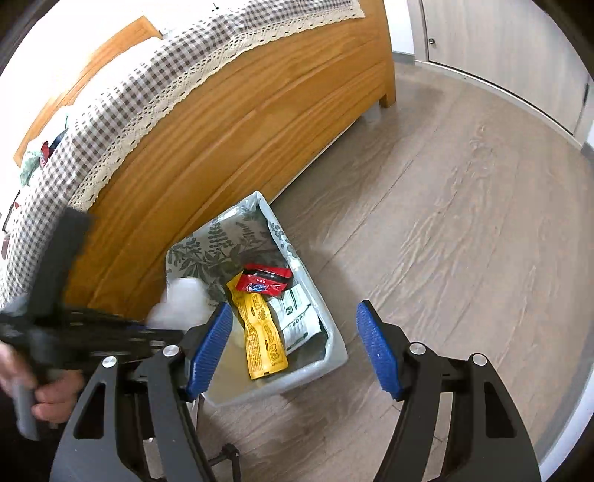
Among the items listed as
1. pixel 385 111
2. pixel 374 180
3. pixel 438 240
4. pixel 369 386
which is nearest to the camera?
pixel 369 386

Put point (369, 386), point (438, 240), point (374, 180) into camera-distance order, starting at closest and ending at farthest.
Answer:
1. point (369, 386)
2. point (438, 240)
3. point (374, 180)

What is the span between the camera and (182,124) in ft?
0.863

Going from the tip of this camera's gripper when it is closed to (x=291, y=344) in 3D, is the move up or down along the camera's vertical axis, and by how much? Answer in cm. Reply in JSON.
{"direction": "down", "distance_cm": 12.6}

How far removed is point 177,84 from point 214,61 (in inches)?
2.42

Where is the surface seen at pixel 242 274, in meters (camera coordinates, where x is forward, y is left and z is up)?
(0.450, 0.106, -0.057)

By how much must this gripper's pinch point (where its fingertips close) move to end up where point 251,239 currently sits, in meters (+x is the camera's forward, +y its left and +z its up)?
(0.262, 0.076, 0.048)

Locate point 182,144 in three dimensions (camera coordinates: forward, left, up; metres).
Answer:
(0.284, 0.166, 0.150)

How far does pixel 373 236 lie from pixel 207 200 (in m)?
0.329

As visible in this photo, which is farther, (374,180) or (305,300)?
(374,180)

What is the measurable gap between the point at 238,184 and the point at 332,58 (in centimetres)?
34.0

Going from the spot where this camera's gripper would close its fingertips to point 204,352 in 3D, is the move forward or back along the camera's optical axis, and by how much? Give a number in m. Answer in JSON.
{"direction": "back", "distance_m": 0.048}

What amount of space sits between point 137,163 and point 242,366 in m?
0.367

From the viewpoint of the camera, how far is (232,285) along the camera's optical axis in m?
0.455

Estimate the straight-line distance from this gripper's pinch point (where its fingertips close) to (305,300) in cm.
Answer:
25.8

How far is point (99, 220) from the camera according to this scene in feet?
0.790

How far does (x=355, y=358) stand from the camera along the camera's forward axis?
1.190 feet

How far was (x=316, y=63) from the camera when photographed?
0.343 meters

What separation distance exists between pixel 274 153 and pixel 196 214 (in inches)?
7.60

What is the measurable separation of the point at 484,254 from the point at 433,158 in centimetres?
27.6

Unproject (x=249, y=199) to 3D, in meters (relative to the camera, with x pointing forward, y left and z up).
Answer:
(0.338, 0.070, 0.071)

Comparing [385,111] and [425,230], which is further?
[385,111]

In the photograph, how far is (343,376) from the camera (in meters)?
0.355

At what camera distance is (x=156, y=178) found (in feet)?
0.930

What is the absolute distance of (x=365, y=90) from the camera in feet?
1.625

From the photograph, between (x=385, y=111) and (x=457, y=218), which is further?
(x=385, y=111)

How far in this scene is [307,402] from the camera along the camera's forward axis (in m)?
0.352
